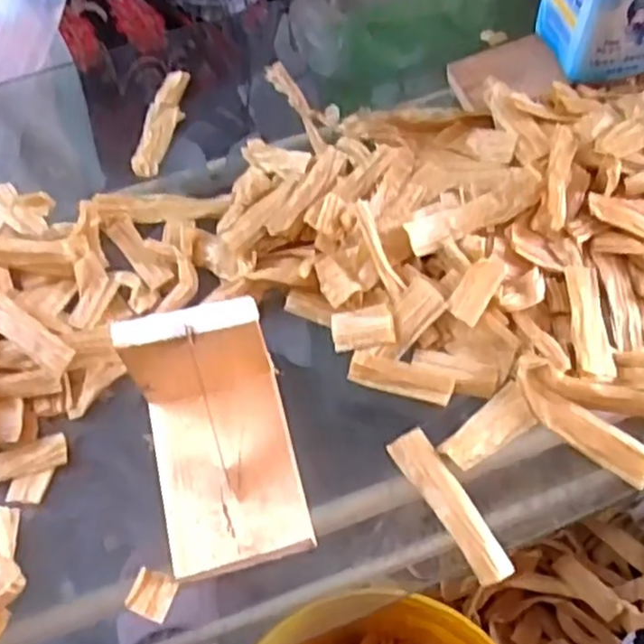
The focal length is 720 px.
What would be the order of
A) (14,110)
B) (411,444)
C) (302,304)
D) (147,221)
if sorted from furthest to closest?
1. (14,110)
2. (147,221)
3. (302,304)
4. (411,444)

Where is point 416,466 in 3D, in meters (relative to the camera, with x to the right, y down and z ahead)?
(0.054, 0.083, 0.412)

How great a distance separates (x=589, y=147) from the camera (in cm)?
47.4

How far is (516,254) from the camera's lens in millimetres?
457

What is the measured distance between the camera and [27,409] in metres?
0.437

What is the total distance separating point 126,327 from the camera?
37.9cm

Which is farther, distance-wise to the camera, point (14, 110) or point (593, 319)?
point (14, 110)

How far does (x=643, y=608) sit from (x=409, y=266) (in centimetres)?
46.8

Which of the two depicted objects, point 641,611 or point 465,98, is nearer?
point 465,98

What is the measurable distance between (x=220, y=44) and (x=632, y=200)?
1.680 ft

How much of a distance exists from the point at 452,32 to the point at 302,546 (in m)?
0.603

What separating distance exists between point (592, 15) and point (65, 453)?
0.447m

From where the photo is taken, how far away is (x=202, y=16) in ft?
2.557

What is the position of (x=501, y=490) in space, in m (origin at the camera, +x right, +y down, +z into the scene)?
(0.209, 0.197, 0.836)

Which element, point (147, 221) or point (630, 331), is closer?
point (630, 331)

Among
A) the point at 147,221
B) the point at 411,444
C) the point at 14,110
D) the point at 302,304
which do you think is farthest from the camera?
the point at 14,110

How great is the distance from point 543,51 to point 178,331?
37.0 cm

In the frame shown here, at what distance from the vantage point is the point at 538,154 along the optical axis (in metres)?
0.489

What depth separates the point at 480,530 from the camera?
39.2 centimetres

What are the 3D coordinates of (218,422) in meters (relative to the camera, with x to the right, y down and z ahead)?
(-0.060, 0.058, 0.416)

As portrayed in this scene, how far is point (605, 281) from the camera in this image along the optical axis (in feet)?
1.494

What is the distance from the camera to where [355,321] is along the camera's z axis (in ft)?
1.489

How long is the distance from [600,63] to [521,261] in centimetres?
17.8
